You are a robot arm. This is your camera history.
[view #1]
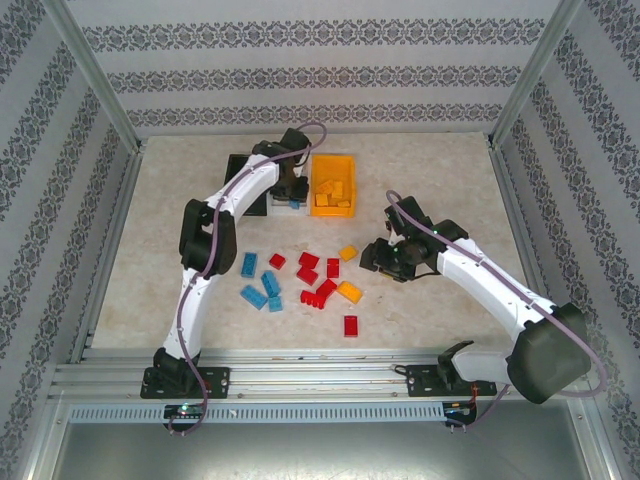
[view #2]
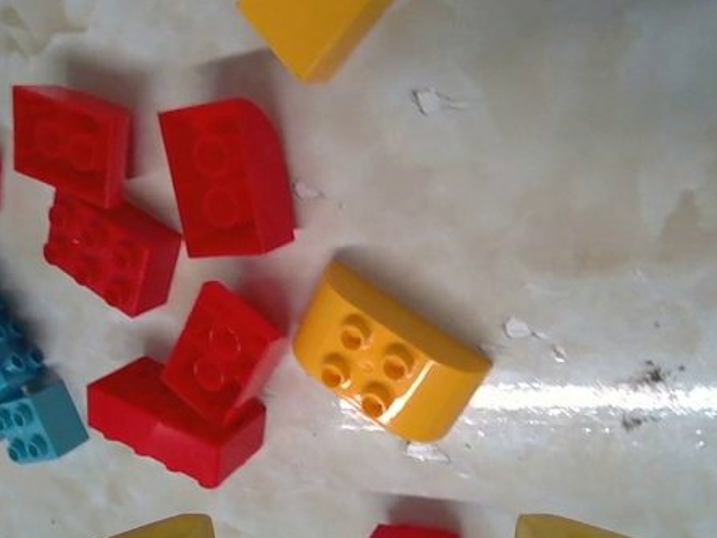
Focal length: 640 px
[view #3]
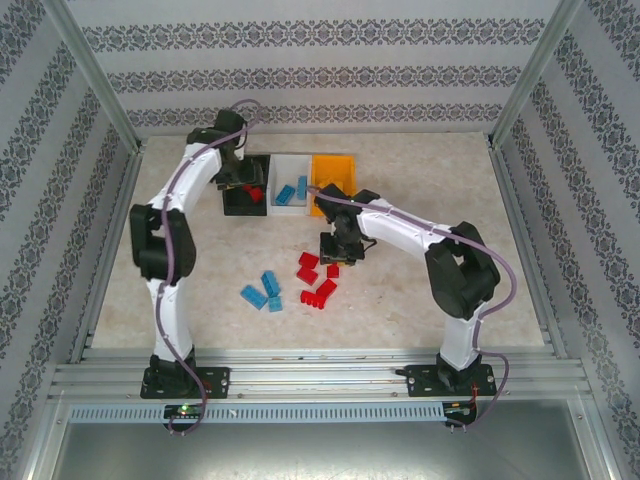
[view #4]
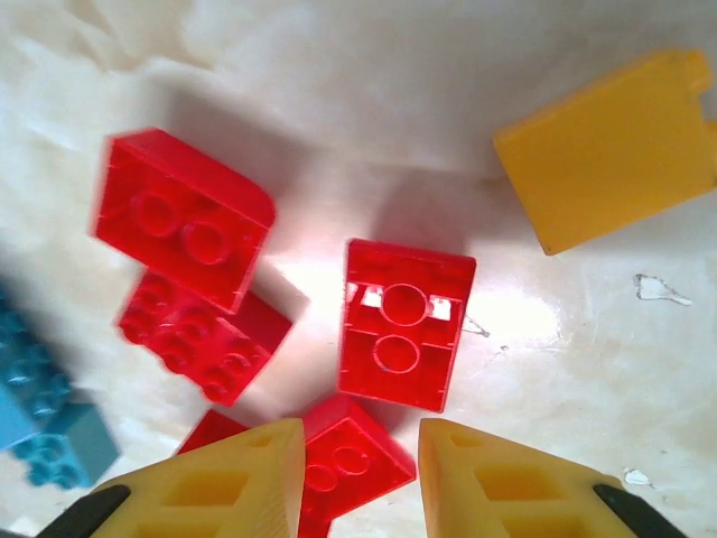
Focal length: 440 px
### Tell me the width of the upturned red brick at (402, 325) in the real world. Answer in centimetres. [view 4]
3.1 centimeters

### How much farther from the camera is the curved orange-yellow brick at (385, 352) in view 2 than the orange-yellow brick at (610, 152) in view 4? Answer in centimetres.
10.1 centimeters

